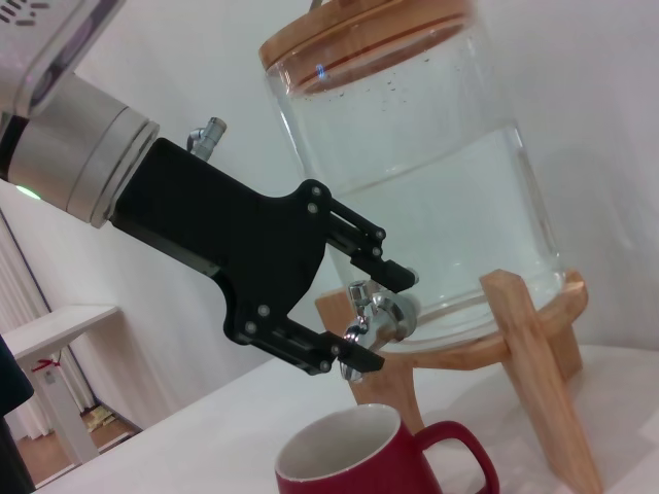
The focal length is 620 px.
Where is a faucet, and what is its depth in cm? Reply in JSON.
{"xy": [385, 319], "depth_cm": 40.8}
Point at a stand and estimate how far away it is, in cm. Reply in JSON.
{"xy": [533, 344], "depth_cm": 36.9}
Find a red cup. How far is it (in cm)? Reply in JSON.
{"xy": [360, 439], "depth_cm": 41.7}
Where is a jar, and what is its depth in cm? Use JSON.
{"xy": [399, 118], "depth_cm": 38.4}
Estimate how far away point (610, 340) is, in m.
0.580
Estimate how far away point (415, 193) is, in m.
0.393
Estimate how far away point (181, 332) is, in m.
1.572
